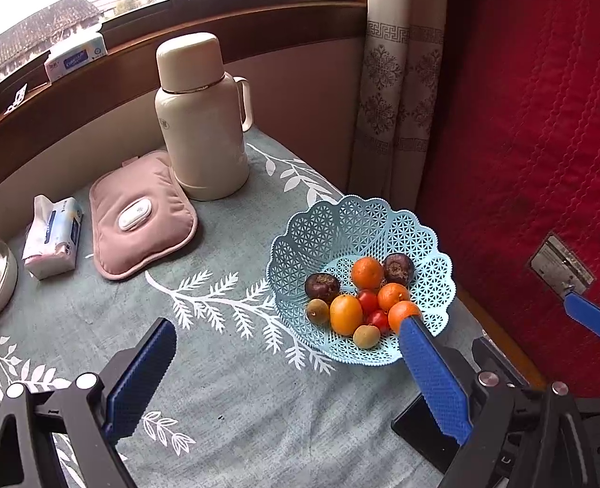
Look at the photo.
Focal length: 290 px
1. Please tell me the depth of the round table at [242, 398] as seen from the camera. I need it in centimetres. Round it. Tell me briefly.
From where the picture was taken, the round table at [242, 398] is about 27 centimetres away.
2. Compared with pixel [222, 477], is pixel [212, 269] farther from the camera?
yes
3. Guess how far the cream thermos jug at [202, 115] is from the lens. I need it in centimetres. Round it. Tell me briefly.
Measured from the camera, the cream thermos jug at [202, 115] is 34 centimetres away.
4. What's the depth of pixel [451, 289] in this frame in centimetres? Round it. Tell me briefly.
Measured from the camera, pixel [451, 289] is 30 centimetres away.
